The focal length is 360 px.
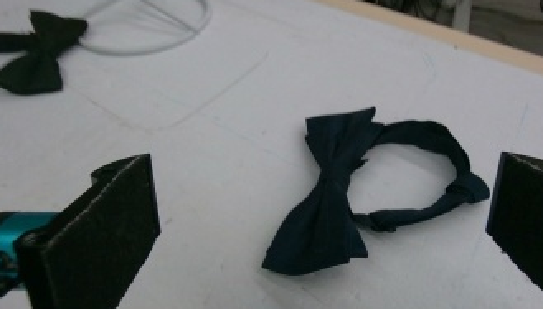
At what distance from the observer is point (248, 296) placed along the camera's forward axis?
0.579ft

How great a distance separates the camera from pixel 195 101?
27.7 cm

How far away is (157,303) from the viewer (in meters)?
0.176

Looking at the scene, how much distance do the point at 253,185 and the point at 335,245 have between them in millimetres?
75

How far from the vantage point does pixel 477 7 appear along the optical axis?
5.656ft

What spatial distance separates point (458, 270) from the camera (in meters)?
0.181

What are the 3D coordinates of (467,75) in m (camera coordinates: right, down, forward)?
(0.163, -0.066, 0.291)

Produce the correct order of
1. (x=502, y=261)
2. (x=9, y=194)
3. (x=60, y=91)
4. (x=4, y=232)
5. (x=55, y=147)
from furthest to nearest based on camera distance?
(x=60, y=91)
(x=55, y=147)
(x=9, y=194)
(x=502, y=261)
(x=4, y=232)

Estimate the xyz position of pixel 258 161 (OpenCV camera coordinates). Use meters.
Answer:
(-0.008, 0.004, 0.235)

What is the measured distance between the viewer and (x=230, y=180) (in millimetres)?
225

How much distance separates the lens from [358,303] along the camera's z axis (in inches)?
6.79

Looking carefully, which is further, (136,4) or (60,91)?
(136,4)

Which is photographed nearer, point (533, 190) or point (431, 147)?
point (533, 190)

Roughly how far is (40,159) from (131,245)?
203mm

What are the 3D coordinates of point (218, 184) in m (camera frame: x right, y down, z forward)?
(-0.032, 0.018, 0.224)

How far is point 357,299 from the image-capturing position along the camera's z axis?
0.569 feet

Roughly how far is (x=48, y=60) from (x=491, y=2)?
2065 millimetres

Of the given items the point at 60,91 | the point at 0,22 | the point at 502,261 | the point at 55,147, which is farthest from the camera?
the point at 0,22

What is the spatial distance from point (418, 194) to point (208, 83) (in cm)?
18.0

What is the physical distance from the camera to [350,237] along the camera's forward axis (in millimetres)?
169

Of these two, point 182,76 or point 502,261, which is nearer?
point 502,261

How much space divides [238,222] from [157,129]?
9.9 centimetres

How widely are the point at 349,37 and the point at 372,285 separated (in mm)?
237
